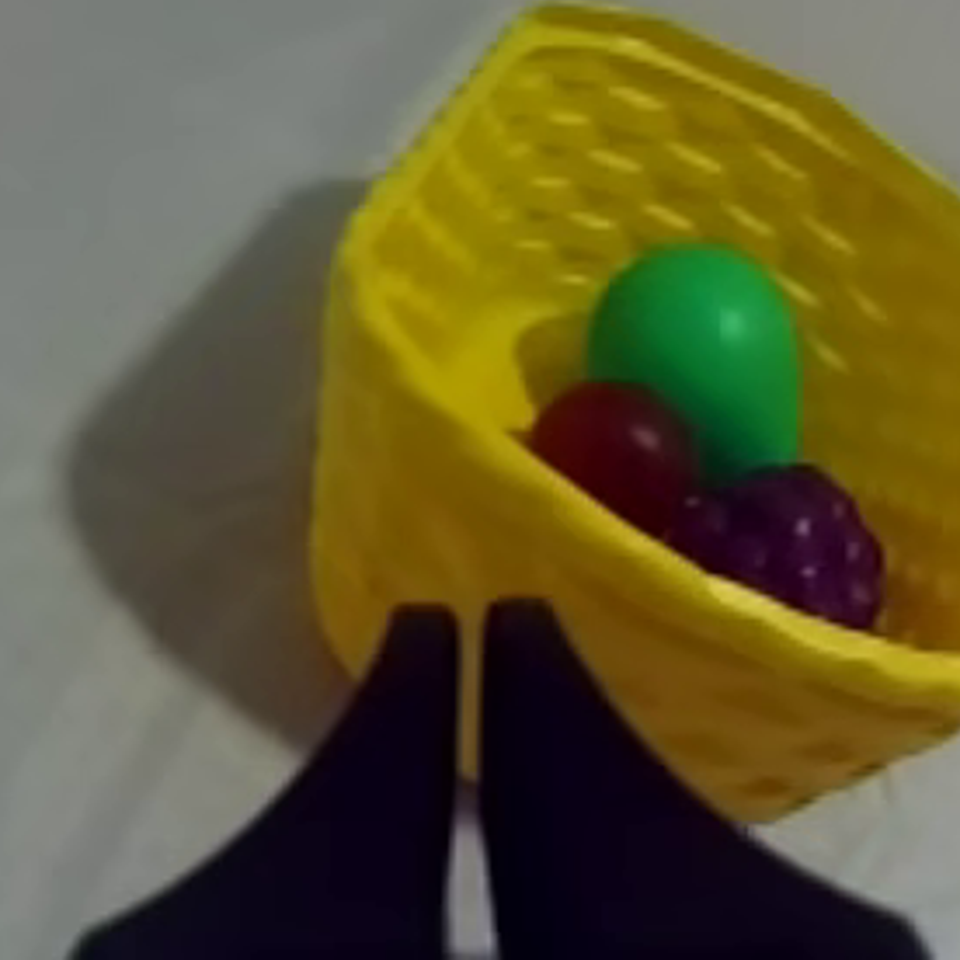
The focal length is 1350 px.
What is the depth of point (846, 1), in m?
0.647
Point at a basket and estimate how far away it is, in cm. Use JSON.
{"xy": [617, 144], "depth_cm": 43.4}
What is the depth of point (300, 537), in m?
0.340
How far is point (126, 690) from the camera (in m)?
0.293
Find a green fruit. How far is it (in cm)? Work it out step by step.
Location: (690, 332)
Endpoints: (589, 361), (798, 361)
Size in pixels = 798 - 589 = 209 px
Physical size ≈ 6.4 cm
Depth = focal length × physical size / size in pixels = 1350 × 6.4 / 209 = 41.3 cm
